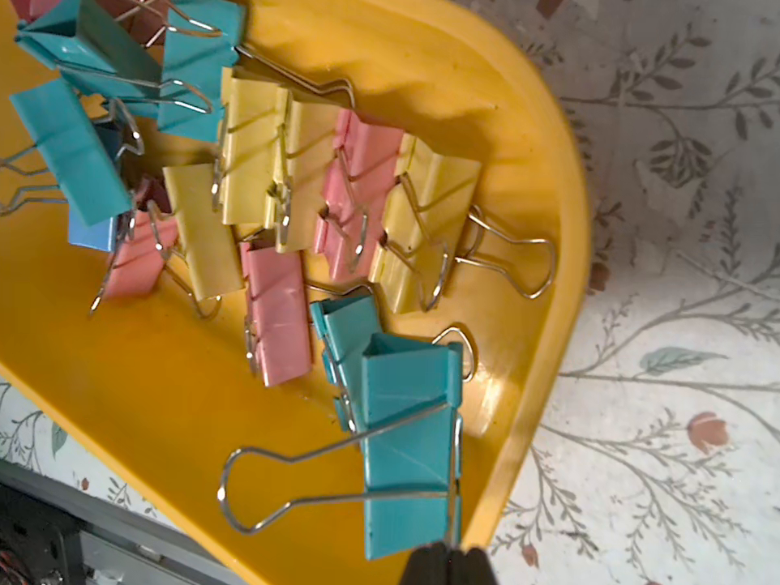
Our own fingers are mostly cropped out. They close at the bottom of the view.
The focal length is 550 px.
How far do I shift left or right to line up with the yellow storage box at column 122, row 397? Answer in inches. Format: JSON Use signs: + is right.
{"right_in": -5.0}
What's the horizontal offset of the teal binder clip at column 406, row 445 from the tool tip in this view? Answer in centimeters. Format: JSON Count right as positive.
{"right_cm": -1.5}
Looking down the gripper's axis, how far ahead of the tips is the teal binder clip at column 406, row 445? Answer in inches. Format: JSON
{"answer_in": 2.3}
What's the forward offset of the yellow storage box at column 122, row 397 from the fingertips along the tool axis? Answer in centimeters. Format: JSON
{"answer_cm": 10.2}
